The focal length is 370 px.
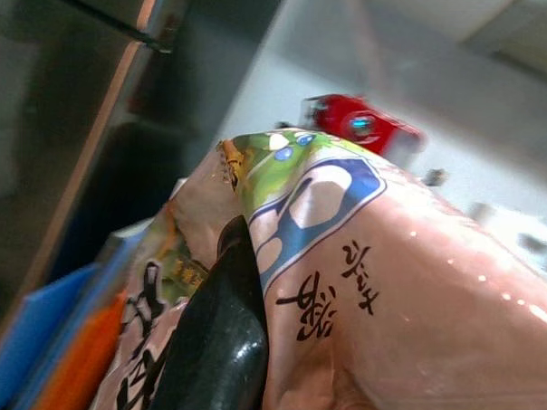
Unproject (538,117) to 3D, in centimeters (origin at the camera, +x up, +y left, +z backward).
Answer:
(20.6, -62.1, -86.2)

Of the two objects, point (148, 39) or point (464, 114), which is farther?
point (464, 114)

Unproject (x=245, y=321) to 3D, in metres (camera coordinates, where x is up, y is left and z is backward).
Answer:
(-0.019, 0.005, -0.061)

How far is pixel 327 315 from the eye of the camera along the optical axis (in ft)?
0.202

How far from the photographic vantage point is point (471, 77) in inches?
34.25

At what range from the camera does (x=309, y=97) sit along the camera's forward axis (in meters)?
0.914

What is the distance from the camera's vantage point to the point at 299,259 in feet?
0.216

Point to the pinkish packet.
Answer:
[368, 292]

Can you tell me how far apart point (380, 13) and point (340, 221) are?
37.88 inches

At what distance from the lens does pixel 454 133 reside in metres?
0.884

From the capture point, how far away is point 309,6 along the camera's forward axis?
0.884m

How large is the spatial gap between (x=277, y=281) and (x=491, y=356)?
0.125 feet

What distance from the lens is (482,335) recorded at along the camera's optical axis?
0.066 metres

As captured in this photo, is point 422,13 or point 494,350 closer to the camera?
point 494,350

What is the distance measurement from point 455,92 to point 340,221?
0.955 m

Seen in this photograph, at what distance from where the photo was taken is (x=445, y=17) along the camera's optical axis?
820 millimetres

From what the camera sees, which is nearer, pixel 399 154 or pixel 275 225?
pixel 275 225

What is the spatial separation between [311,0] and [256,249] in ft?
3.154
